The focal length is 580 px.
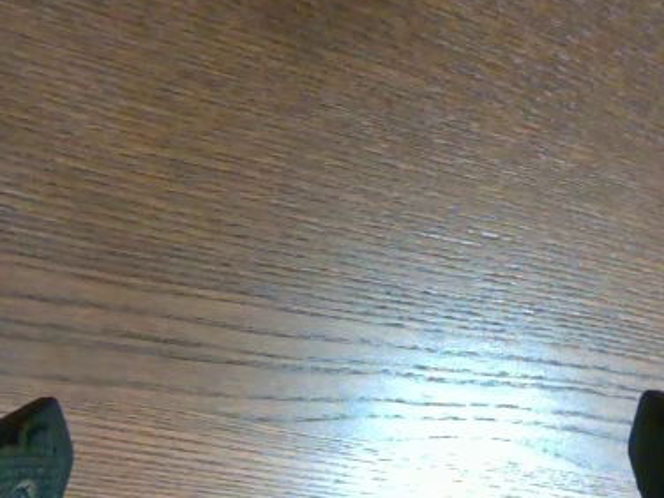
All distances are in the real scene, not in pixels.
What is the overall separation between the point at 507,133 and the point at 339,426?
9.2 cm

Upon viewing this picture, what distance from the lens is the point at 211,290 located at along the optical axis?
0.14m

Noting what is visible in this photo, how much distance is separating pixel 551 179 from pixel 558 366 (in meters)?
0.06

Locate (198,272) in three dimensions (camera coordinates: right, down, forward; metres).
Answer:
(-0.032, 0.006, 0.141)

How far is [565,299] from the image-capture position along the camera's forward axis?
0.16 meters

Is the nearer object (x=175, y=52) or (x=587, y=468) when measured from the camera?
(x=175, y=52)

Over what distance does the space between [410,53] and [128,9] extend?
62 millimetres

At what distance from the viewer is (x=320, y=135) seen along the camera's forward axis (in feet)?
0.44

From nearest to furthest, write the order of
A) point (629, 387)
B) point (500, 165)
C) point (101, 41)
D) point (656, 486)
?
point (656, 486) < point (101, 41) < point (500, 165) < point (629, 387)

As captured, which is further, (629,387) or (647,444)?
(629,387)

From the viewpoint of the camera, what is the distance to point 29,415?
88mm

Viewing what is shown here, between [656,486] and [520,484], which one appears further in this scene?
[520,484]

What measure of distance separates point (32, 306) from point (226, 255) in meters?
0.05

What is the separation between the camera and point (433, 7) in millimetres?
129

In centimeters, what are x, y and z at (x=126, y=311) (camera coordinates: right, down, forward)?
(-5.0, 1.5, 14.2)

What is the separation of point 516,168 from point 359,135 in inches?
1.69

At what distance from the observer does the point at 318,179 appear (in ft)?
0.45

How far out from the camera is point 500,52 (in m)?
0.14

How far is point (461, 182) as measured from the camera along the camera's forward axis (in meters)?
0.14

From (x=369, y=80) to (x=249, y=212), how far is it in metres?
0.04

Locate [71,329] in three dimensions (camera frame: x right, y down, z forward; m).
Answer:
(-0.062, 0.019, 0.141)

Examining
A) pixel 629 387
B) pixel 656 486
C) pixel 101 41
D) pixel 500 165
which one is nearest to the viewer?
pixel 656 486

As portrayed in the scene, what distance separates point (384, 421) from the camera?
16.7 cm
